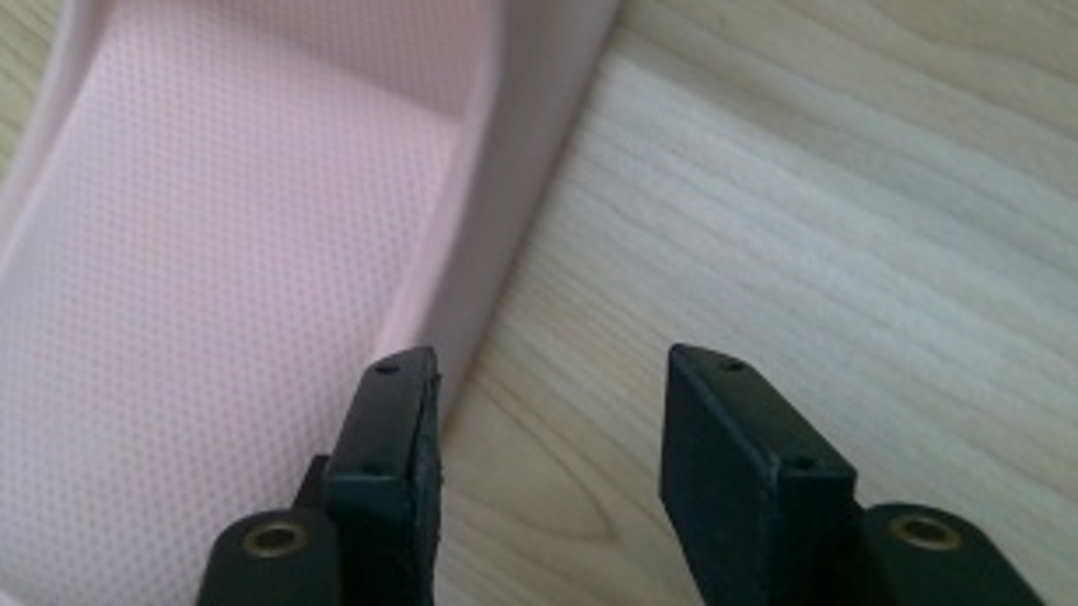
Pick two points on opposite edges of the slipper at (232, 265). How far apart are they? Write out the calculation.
True size ≈ 8.8 cm
Opposite edges: (2, 196), (474, 338)
Size in the image = √((474 - 2)² + (338 - 196)²) = 493 px
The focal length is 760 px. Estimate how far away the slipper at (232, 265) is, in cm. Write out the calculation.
Distance from the camera = focal length × true size / size in the image = 760 × 8.8 / 493 = 13.6 cm
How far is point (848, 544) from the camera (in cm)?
7.1
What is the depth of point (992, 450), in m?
0.14
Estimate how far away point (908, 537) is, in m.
0.07
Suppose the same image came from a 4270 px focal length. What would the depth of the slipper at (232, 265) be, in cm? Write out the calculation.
Distance from the camera = focal length × true size / size in the image = 4270 × 8.8 / 493 = 76.2 cm
